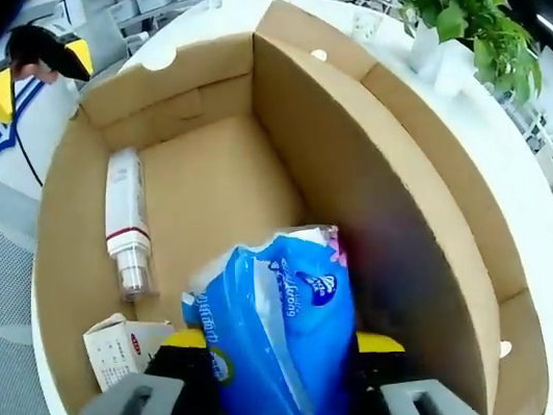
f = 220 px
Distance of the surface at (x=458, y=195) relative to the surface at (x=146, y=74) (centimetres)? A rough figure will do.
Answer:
28 cm
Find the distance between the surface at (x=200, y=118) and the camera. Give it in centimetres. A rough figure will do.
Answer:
18 cm
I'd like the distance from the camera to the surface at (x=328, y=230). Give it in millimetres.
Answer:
107 mm
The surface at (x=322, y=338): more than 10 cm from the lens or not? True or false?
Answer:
False
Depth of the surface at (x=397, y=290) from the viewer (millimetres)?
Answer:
85 mm
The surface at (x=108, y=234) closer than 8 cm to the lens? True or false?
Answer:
False
